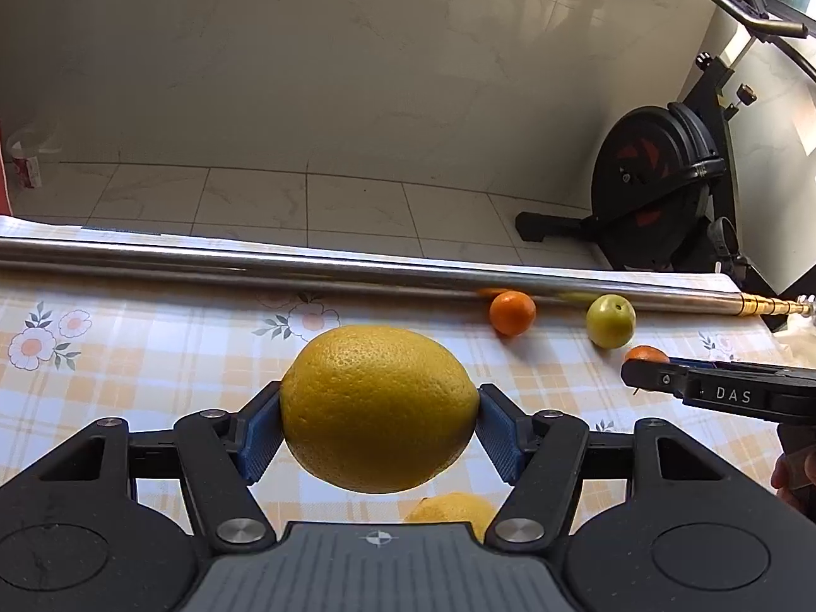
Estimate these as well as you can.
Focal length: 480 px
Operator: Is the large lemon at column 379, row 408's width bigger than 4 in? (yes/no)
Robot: no
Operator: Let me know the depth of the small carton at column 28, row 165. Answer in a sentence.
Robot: From where the picture was taken, the small carton at column 28, row 165 is about 40.9 in away.
